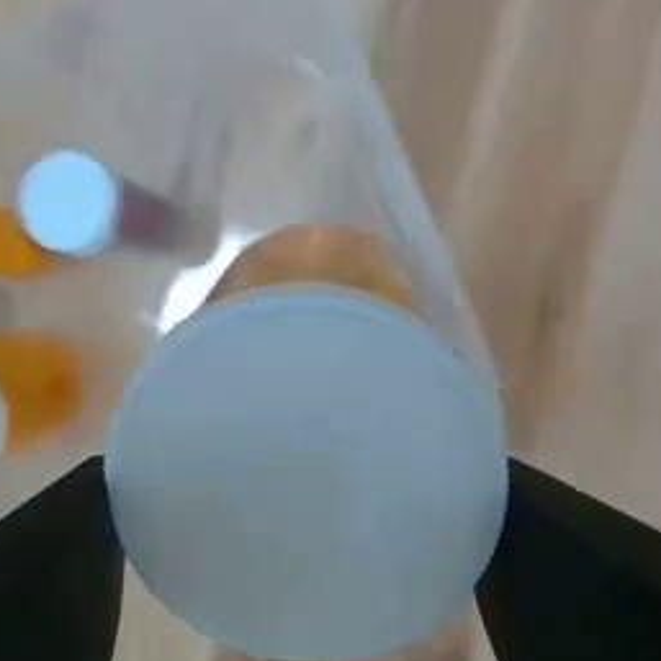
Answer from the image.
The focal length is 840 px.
Q: distance from camera to the round white cap @ <304, 464>? A rough figure will do.
A: Around 9 cm.
Q: Grasp planning: width of the round white cap @ <304, 464>? A rough figure will do.
A: It measures about 4 cm.
Q: Looking at this photo, what's the depth of the pale round cap @ <70, 186>? A rough figure will do.
A: The camera is 21 cm from the pale round cap @ <70, 186>.
